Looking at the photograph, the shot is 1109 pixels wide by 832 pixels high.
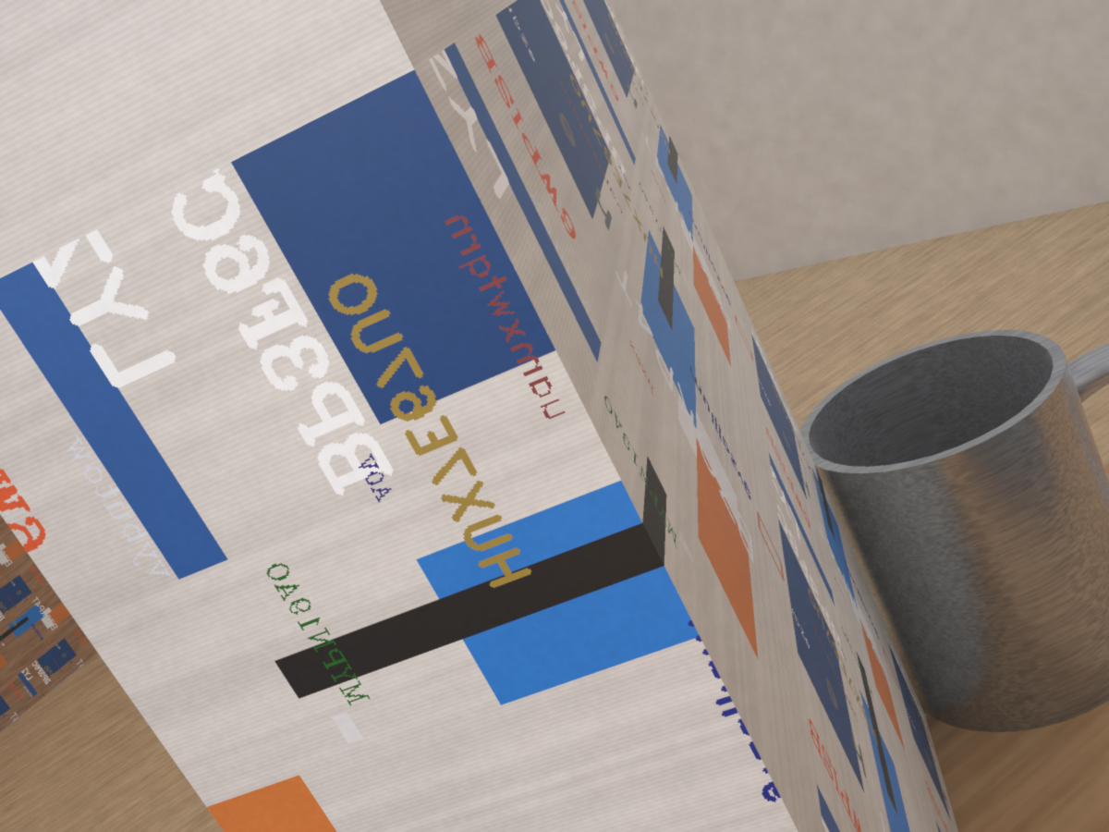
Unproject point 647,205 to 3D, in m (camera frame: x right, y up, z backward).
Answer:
(0.015, 0.034, -0.198)

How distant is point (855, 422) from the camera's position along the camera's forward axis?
35.0 centimetres

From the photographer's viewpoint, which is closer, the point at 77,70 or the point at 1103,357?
the point at 77,70

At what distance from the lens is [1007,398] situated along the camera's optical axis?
0.342 metres

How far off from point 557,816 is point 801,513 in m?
0.125

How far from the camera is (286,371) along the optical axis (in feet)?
0.354

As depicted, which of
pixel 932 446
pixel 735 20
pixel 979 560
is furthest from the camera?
pixel 735 20

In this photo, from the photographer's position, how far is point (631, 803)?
123 millimetres

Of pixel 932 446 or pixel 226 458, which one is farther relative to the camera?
pixel 932 446

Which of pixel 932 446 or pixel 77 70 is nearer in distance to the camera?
pixel 77 70

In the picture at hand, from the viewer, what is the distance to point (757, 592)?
15.5cm

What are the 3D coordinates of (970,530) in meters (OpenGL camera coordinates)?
(0.100, -0.027, -0.295)

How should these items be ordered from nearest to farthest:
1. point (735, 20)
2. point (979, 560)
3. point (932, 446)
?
point (979, 560) → point (932, 446) → point (735, 20)

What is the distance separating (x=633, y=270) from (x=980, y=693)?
0.677 feet

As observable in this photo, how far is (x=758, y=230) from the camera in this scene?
3510mm

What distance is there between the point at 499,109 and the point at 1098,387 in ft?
0.813

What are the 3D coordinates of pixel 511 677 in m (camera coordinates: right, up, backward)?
(-0.004, -0.025, -0.119)

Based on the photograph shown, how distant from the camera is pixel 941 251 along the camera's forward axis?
3.092 meters

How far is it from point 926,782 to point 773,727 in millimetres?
155

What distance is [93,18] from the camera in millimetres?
98

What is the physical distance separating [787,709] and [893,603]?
18.7cm

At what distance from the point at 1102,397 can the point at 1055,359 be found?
199.0cm

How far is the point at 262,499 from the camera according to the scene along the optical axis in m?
0.113
